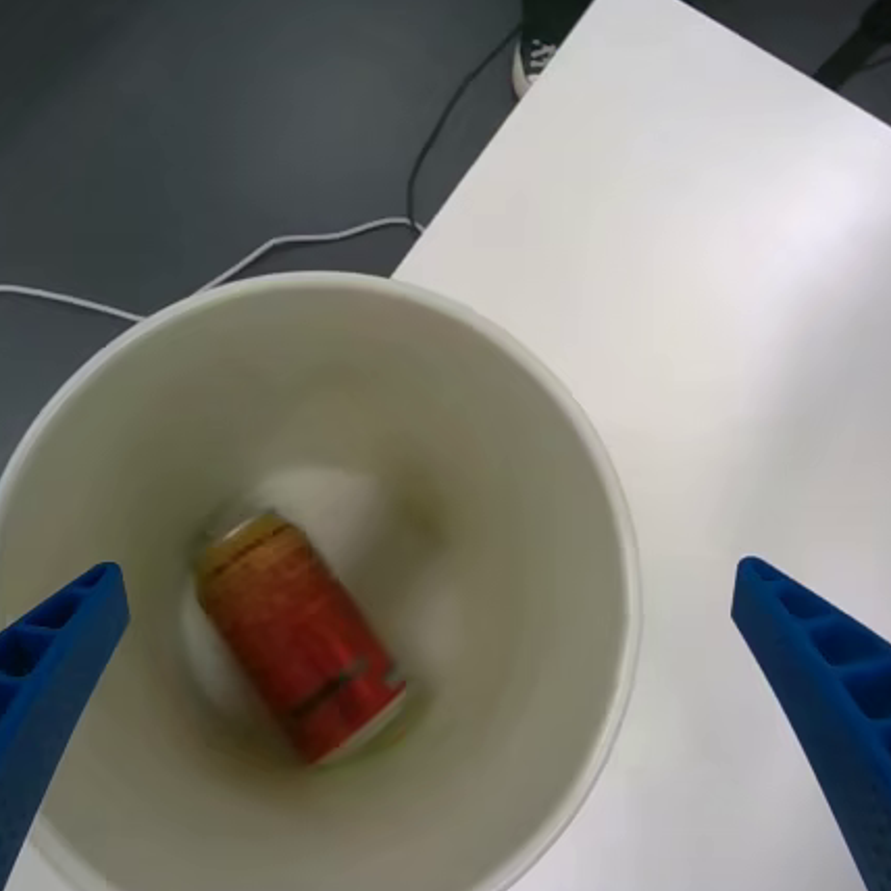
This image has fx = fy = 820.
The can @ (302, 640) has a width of 5.6 cm.
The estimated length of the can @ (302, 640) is 10.7 cm.
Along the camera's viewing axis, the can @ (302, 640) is 35.3 cm out.
